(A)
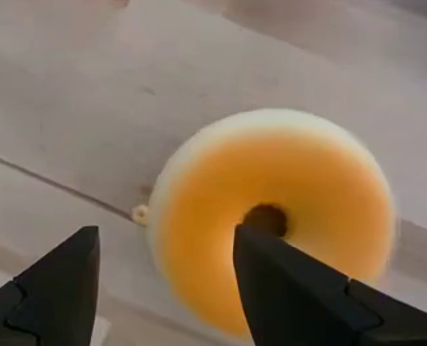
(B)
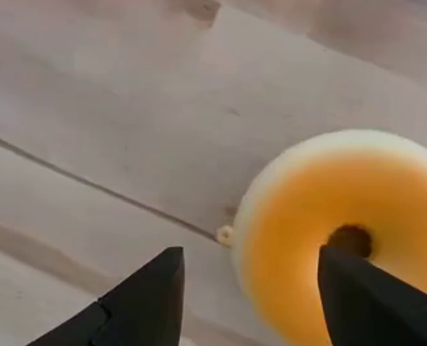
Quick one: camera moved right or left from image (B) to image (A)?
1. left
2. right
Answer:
2.
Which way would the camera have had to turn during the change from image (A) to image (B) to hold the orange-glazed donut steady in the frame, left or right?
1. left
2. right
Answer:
2.
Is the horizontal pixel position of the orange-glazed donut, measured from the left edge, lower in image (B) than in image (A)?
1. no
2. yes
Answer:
1.
